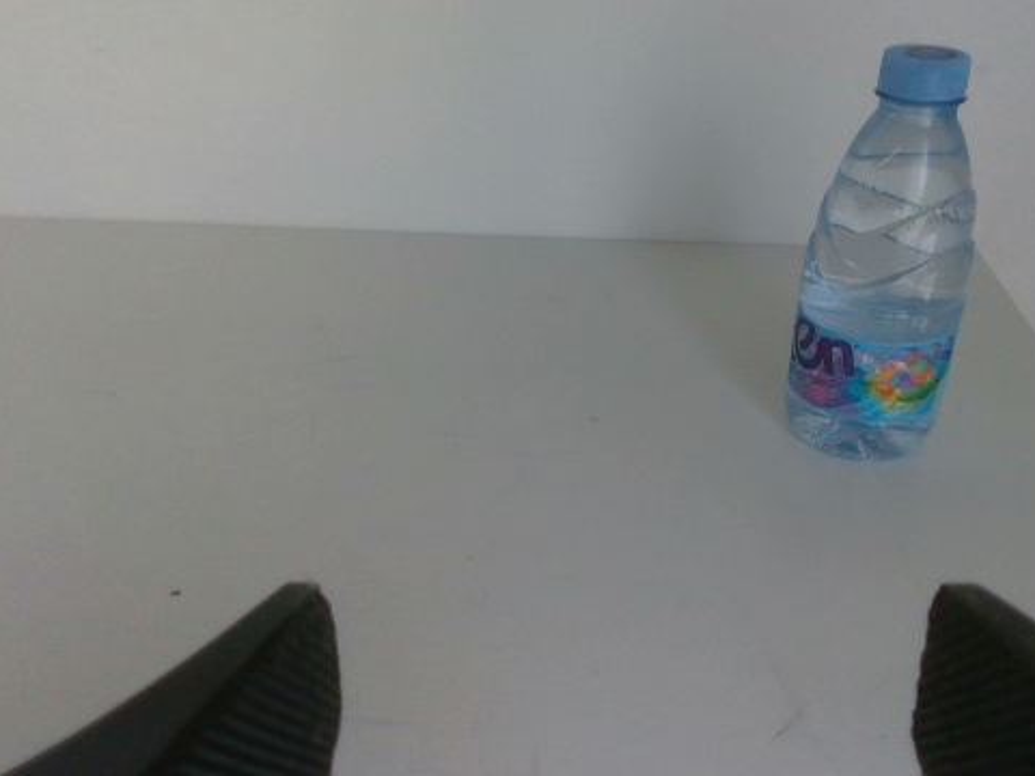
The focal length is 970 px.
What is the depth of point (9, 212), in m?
0.649
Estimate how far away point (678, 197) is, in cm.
61.7
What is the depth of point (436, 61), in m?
0.579
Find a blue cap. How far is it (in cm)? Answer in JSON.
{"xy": [923, 70], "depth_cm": 34.4}
